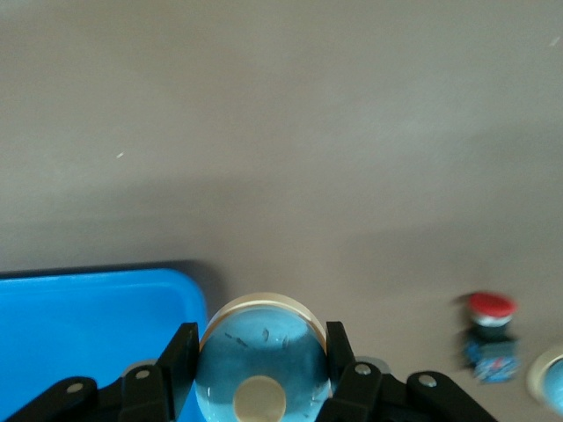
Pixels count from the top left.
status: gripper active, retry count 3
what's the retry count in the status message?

3

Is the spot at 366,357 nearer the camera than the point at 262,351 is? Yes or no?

no

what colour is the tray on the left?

bright blue

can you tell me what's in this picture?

a black gripper is around a round light blue object with a pale rim, with a tray and a small red-topped item nearby on a plain greyish surface.

